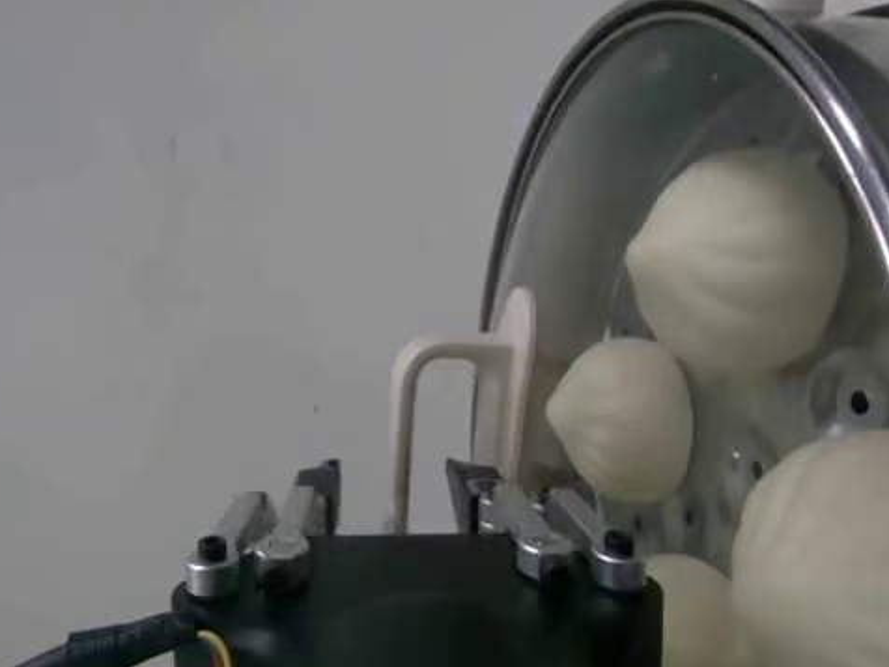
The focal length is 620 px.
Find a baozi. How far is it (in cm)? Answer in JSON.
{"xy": [738, 249], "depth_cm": 19.2}
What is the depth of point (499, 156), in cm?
52.6
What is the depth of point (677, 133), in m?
0.23
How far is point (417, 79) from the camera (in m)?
0.52
